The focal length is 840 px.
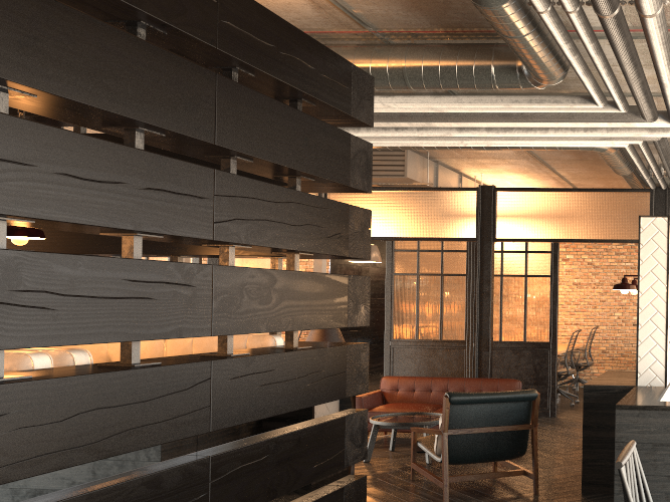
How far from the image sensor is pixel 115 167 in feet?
10.9

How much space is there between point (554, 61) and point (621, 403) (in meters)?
2.08

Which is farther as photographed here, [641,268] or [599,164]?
[599,164]

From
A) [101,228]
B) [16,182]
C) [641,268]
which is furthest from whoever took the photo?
[641,268]

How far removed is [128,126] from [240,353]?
1101 millimetres

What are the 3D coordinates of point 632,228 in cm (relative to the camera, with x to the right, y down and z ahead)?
(311, -29, 887)

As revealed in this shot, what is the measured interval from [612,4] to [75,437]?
2512 millimetres

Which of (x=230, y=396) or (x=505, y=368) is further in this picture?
(x=505, y=368)

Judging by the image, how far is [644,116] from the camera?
5.34 meters

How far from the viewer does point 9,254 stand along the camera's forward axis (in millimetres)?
2943

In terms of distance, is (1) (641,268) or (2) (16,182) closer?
(2) (16,182)

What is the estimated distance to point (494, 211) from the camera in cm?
953

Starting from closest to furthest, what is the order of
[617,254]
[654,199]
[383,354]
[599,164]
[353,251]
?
[353,251] < [654,199] < [599,164] < [617,254] < [383,354]

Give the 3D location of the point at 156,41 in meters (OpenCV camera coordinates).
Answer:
(-0.64, -0.81, 3.85)

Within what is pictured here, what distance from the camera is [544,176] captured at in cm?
1092

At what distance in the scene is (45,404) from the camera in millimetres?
3046

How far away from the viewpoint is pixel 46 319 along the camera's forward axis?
3.06 meters

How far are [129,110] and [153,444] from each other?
1.18 meters

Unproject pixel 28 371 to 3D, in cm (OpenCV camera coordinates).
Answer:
(-94, 41, 333)

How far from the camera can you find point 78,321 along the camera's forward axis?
125 inches

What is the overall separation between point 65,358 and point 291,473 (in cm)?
121

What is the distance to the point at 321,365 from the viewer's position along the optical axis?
4622 mm

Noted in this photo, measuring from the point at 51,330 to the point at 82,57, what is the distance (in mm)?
875
